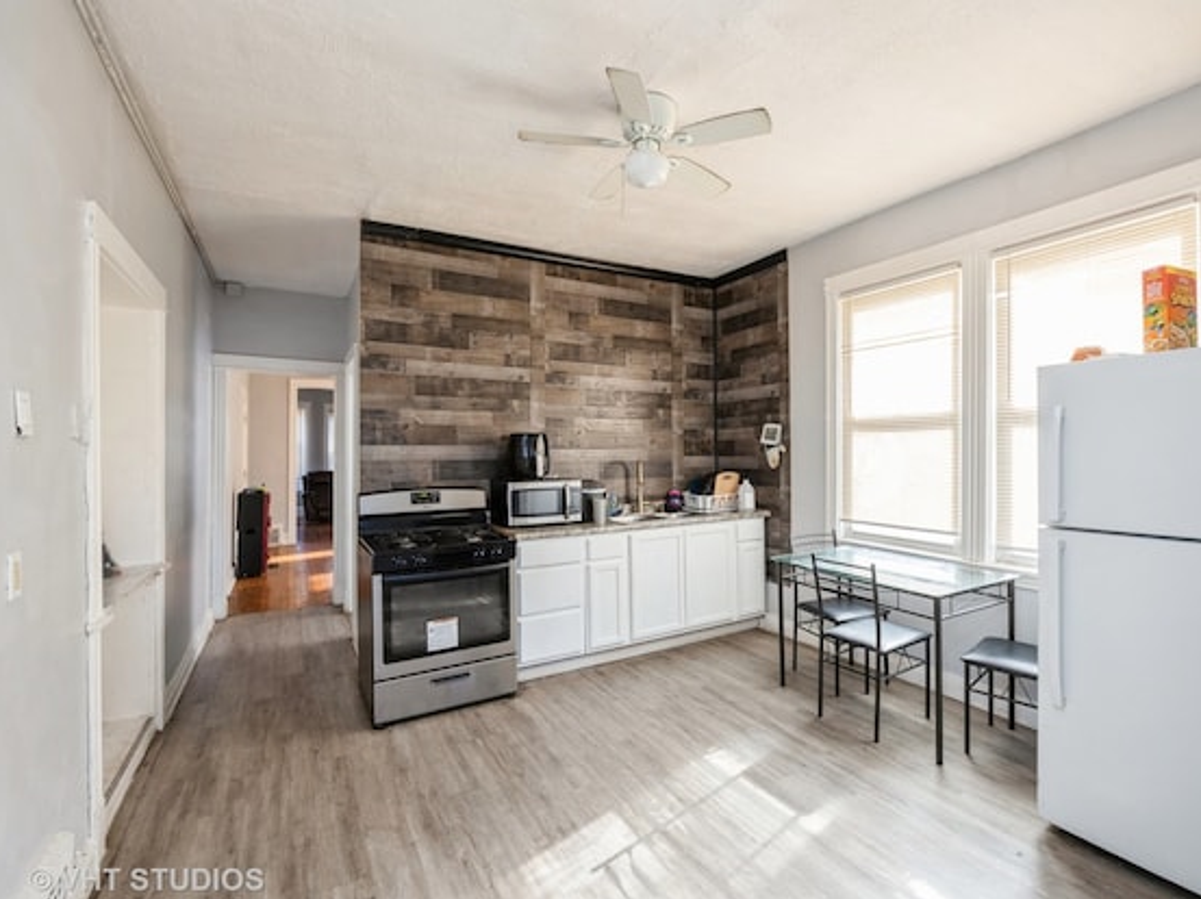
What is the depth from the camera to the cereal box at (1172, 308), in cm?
231.6
